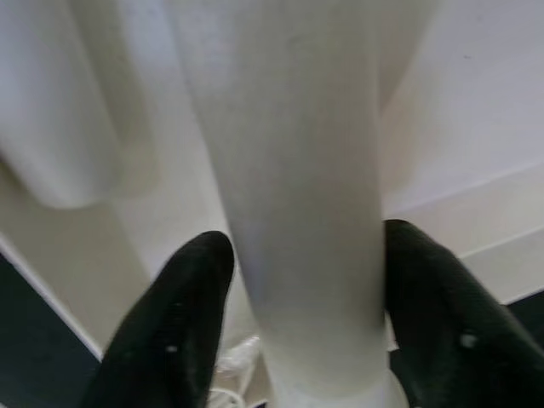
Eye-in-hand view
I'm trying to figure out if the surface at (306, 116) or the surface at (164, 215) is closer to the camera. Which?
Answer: The surface at (306, 116).
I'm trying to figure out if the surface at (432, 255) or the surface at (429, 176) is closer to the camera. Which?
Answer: The surface at (432, 255).
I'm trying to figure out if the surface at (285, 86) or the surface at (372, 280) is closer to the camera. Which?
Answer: The surface at (285, 86).
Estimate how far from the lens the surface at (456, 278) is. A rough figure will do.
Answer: 7 cm.
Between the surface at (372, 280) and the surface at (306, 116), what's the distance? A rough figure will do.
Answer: 4 cm.
